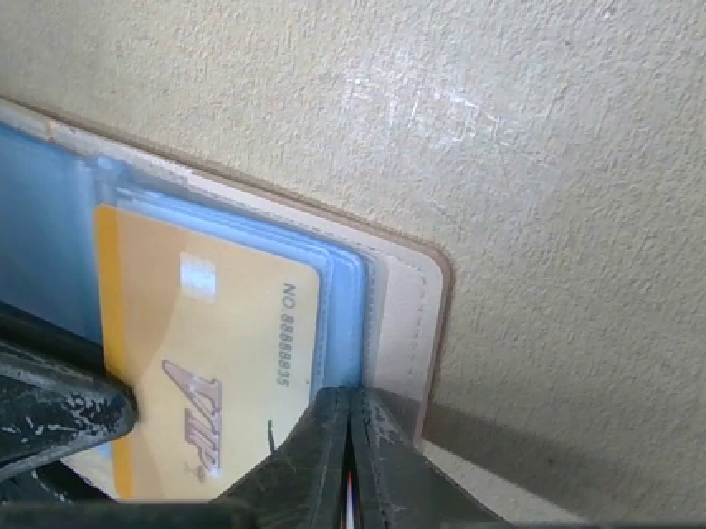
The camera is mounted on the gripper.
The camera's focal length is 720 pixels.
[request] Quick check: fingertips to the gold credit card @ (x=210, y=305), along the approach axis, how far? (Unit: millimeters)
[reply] 20 mm.
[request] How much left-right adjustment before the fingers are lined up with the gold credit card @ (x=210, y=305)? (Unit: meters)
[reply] Left 0.030 m.
